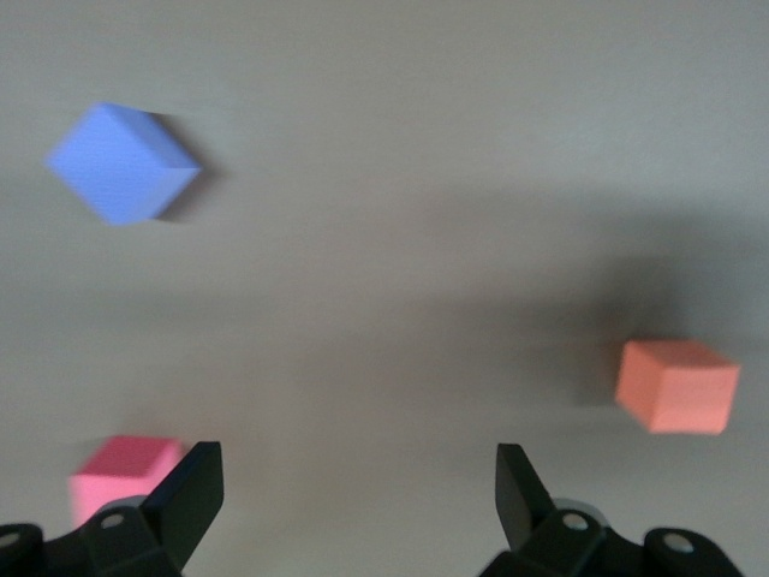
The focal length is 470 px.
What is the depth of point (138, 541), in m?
0.097
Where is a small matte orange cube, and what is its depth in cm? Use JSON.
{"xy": [677, 385], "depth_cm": 37.6}
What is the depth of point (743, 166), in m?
0.387
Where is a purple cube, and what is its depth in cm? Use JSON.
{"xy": [121, 162], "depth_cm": 32.0}
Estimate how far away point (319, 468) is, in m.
0.454
